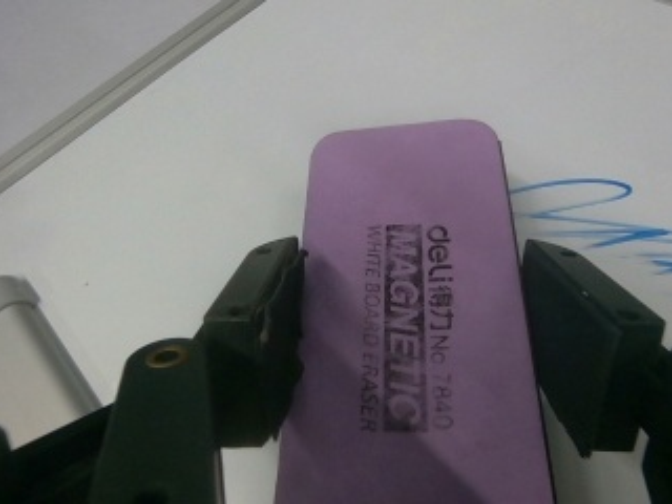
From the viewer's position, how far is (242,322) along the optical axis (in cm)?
6.8

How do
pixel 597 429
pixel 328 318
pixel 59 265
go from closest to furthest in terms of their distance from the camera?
1. pixel 597 429
2. pixel 328 318
3. pixel 59 265

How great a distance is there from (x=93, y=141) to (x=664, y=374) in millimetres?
206

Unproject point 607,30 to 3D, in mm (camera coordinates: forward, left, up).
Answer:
(161, -100, 82)

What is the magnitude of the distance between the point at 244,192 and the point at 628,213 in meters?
0.12

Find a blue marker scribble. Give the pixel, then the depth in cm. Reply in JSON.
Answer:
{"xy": [633, 229], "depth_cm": 12.4}

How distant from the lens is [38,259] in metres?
0.17

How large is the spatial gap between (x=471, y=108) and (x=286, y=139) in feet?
0.22

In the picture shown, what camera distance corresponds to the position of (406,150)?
0.330 ft

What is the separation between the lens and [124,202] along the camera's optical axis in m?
0.17

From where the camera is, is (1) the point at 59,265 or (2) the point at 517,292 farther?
(1) the point at 59,265

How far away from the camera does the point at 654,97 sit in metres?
0.14

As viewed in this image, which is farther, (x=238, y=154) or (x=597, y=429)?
(x=238, y=154)

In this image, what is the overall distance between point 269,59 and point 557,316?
16.4 cm

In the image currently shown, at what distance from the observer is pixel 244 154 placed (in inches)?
6.72

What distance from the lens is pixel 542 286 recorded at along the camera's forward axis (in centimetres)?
8.1

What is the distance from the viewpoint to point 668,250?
119 millimetres

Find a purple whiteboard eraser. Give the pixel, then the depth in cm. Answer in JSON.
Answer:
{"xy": [414, 316], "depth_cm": 8.4}

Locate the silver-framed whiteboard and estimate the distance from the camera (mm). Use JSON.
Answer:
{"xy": [78, 112], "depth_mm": 202}

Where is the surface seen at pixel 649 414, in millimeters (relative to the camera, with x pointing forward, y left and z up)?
(64, -46, -24)
